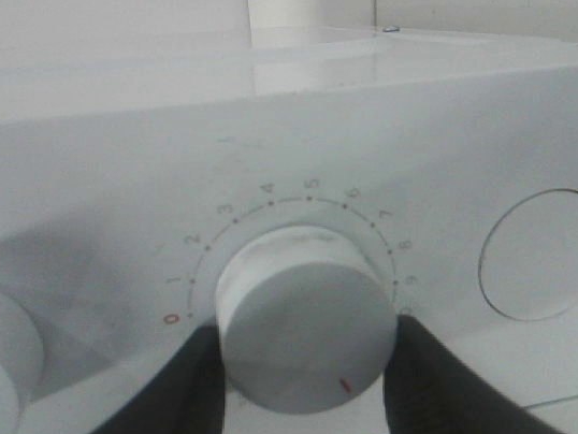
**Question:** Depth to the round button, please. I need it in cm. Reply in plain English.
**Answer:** Around 13.0 cm.

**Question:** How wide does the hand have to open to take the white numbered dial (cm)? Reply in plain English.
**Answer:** Around 3.5 cm, I'd say.

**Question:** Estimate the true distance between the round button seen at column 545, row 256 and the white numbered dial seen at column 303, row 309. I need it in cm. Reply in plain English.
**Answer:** Around 6.4 cm, point to point.

